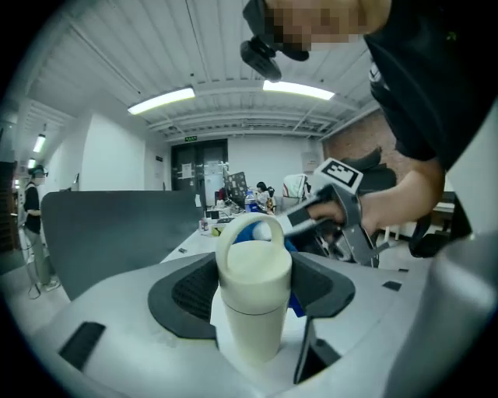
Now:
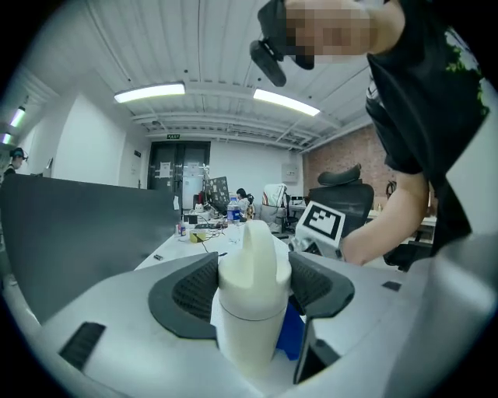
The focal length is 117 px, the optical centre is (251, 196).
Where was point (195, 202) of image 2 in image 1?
[217, 198]
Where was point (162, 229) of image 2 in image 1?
[185, 226]
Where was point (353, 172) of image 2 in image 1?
[373, 156]
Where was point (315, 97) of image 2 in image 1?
[327, 80]
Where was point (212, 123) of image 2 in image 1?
[226, 121]
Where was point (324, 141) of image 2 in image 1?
[344, 125]
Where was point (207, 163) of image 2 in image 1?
[226, 160]
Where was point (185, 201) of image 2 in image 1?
[208, 198]
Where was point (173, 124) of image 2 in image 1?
[189, 127]
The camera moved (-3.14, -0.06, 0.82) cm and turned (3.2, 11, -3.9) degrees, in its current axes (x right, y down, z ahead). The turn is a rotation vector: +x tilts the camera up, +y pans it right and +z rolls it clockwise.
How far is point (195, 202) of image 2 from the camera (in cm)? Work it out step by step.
In image 1: (217, 198)
Lens distortion: small
Without the rotation = (217, 198) rotated by (-3.2, -11, 3.9) degrees = (190, 202)
Parallax in x = 190 - 195 = -5 px, too small to triangulate
Depth ≈ 110.3 cm
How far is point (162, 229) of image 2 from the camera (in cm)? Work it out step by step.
In image 1: (185, 226)
Lens distortion: too large to triangulate
Depth ≈ 43.8 cm
